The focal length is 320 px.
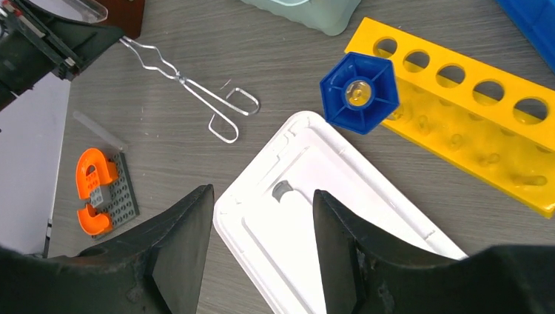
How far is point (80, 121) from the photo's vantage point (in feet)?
2.162

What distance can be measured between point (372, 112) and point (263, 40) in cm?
30.3

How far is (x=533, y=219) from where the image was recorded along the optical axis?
314 millimetres

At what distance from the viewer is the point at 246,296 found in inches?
17.53

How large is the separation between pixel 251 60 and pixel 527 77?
1.100 ft

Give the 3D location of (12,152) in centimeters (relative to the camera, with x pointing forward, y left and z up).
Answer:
(66.8, 57.3, 1.1)

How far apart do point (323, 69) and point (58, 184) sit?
619mm

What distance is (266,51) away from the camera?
47.0 centimetres

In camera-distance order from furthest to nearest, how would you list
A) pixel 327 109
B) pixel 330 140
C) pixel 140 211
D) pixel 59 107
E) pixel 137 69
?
pixel 59 107
pixel 137 69
pixel 140 211
pixel 330 140
pixel 327 109

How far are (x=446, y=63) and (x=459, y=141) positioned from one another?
9.5cm

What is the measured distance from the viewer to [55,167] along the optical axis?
748 millimetres

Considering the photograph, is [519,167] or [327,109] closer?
[327,109]

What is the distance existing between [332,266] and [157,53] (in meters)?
0.571

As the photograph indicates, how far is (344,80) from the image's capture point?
0.232m

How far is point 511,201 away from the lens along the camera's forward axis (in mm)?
323

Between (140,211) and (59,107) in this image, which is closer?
(140,211)

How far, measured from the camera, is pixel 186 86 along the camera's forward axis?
0.526 metres

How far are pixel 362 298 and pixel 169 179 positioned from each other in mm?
501

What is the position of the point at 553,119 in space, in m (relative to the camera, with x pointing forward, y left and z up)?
(0.242, -0.204, 0.028)

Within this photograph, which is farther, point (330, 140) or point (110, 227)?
point (110, 227)

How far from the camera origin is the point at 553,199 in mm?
297

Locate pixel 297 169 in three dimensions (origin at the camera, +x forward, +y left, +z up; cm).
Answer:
(42.6, -2.7, -1.7)

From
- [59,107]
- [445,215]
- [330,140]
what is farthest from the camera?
[59,107]
